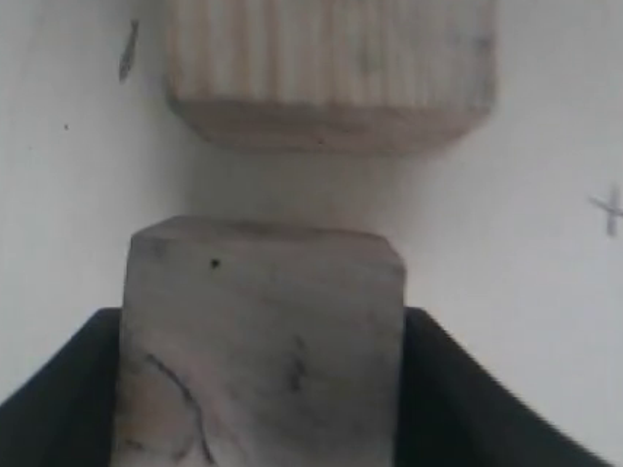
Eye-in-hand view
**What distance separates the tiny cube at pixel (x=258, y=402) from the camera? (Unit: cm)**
Roughly 10 cm.

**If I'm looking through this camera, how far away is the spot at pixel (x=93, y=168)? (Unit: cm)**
Maybe 16 cm.

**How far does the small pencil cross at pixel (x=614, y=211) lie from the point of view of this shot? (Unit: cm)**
The camera is 15 cm from the small pencil cross at pixel (x=614, y=211).

